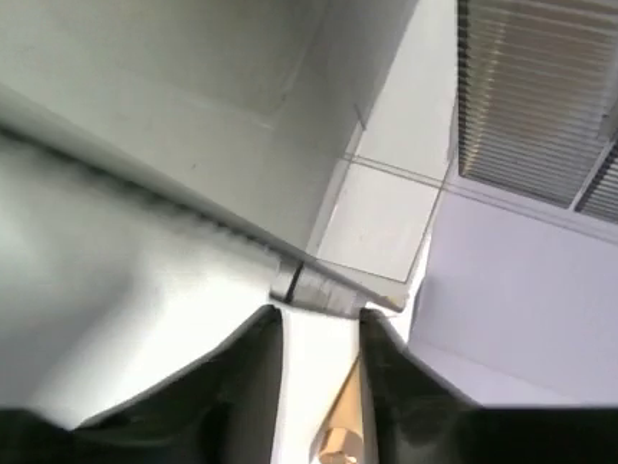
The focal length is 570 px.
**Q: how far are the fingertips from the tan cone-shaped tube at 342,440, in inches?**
approximately 12.3 inches

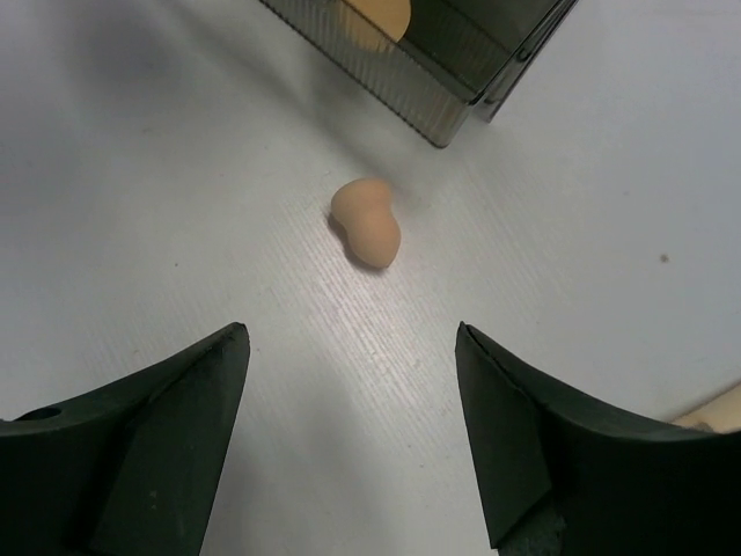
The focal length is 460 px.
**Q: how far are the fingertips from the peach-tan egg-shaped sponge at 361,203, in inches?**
approximately 5.5 inches

